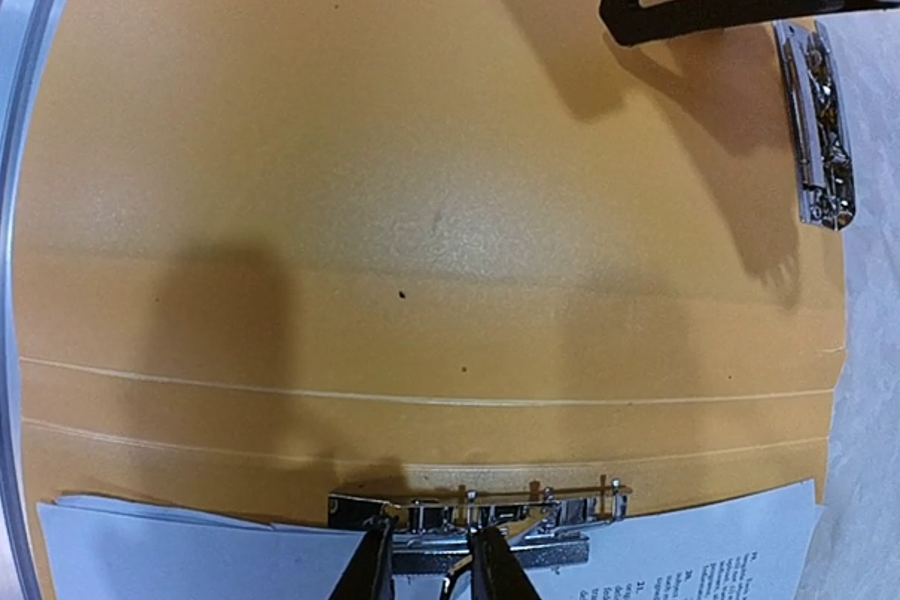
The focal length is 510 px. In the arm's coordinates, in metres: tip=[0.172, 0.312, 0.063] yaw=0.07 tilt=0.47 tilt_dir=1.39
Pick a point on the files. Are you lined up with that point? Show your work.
Files: at (690, 570)
Spot straight below the gripper: (409, 470)
Error right in the picture ≈ 0.103 m
Error up in the picture ≈ -0.054 m
Picture right, in the arm's axes = (cos(yaw), sin(yaw)) = (cos(0.07), sin(0.07)) = (0.998, 0.070)
Picture up, in the arm's axes = (-sin(yaw), cos(yaw)) = (-0.070, 0.998)
Move = error right × picture right + error up × picture up = 0.103 × (0.998, 0.070) + (-0.054) × (-0.070, 0.998) = (0.107, -0.047) m
Goal = tip + move = (0.172, 0.312) + (0.107, -0.047) = (0.279, 0.265) m
Length of the move = √(0.107² + (-0.047)²) = 0.117 m
Lined up (within 0.02 m)? 0.117 ≥ 0.02, so no
